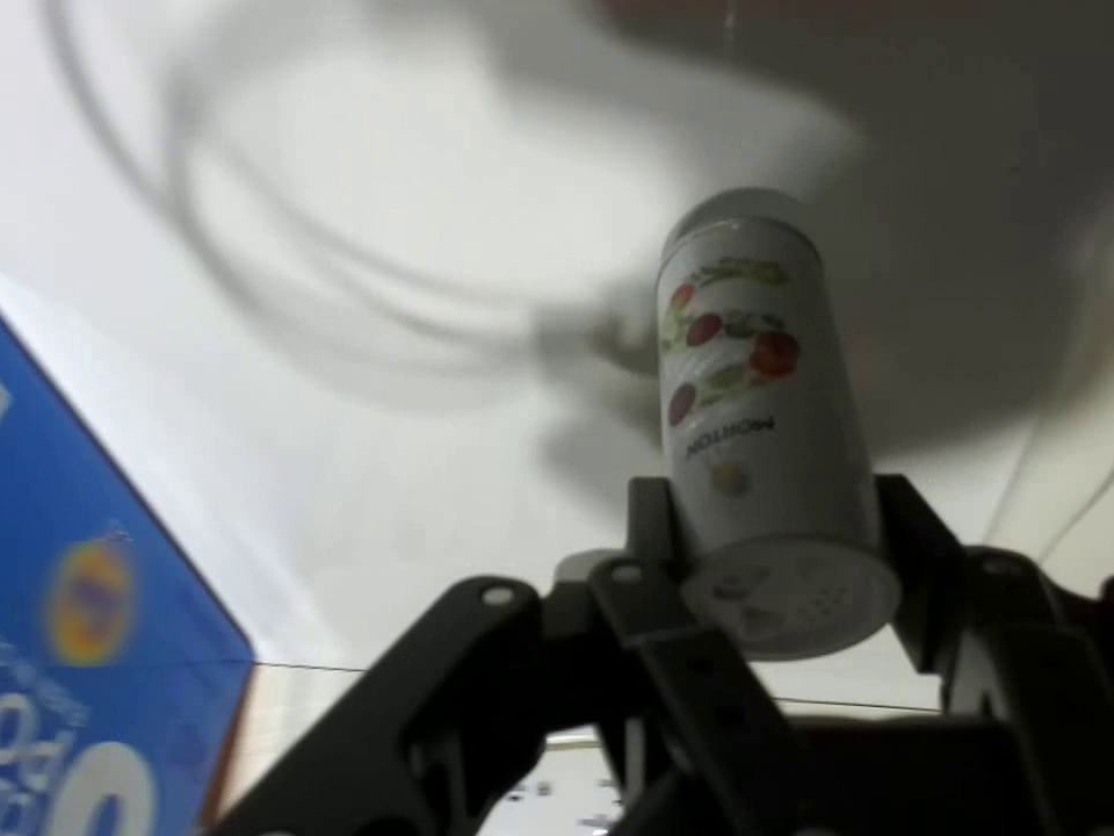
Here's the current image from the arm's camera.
> To grasp the white container, what opening width is needed (inches)?
1.4
> What depth does the camera see the white container at (inches)?
5.7
